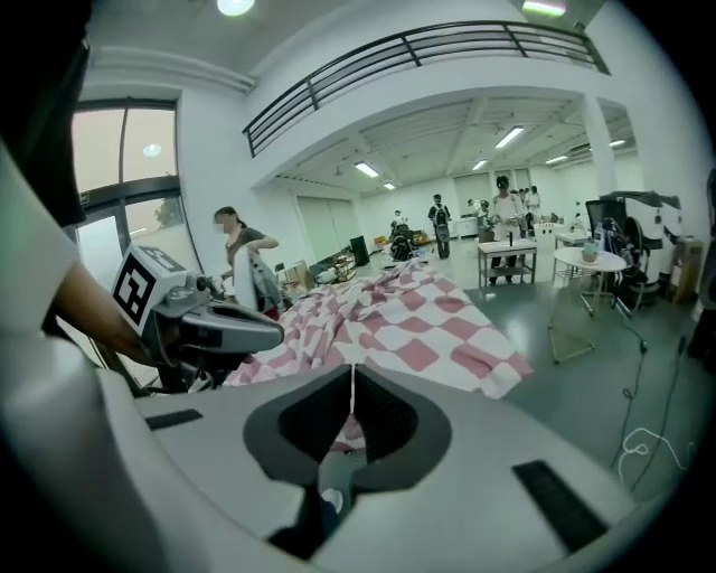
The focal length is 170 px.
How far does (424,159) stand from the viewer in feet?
12.90

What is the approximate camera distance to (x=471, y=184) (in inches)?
194.60

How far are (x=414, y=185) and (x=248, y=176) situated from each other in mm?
5454

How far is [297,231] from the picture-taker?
3703 millimetres

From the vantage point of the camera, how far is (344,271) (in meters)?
4.81

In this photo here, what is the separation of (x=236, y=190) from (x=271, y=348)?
11.131ft

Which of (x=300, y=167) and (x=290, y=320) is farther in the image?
(x=300, y=167)

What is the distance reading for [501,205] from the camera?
5.725ft

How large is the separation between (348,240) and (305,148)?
425.6cm

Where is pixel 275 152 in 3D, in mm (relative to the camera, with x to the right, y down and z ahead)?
(-1261, -2043, 2125)

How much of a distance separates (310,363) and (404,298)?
331 millimetres

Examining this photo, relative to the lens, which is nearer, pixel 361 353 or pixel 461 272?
pixel 361 353

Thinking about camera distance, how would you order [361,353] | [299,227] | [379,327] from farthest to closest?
[299,227] > [379,327] > [361,353]

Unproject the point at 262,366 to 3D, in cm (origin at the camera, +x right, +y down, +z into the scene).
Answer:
(-26.2, 23.6, 40.9)

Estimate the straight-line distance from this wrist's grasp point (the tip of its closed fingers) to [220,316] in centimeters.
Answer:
15.0

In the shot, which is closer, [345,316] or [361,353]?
[361,353]

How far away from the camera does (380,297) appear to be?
612 mm

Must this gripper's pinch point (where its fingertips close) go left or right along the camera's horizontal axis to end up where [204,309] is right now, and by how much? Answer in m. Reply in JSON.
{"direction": "left", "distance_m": 0.167}

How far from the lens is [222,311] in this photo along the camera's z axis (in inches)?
7.09

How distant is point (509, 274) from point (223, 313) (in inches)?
103.40

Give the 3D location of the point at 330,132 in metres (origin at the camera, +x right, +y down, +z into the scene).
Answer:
(-0.329, -1.952, 1.760)

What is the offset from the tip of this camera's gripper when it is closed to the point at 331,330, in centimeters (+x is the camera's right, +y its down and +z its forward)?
(-6.3, 8.8, 37.0)

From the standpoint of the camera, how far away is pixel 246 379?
14.83 inches

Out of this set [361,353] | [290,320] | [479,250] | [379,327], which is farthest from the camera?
[479,250]

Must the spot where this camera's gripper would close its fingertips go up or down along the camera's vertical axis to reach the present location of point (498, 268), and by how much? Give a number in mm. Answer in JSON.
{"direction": "up", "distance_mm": 247}

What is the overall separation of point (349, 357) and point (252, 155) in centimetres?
388.4

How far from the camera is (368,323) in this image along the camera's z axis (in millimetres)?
493
